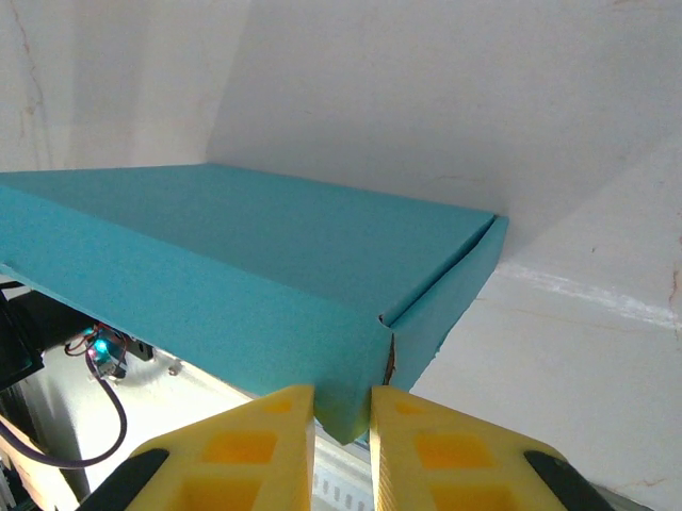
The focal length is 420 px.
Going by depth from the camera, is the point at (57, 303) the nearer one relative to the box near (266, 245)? No
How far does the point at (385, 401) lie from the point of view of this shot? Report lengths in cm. I'd say 8.2 cm.
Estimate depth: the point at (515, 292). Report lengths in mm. Maybe 202 mm.
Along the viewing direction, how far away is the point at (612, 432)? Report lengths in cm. I'd say 20.1 cm.
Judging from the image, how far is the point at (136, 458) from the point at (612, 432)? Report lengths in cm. They're about 22.1 cm apart.
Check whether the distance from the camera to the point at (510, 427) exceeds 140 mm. Yes
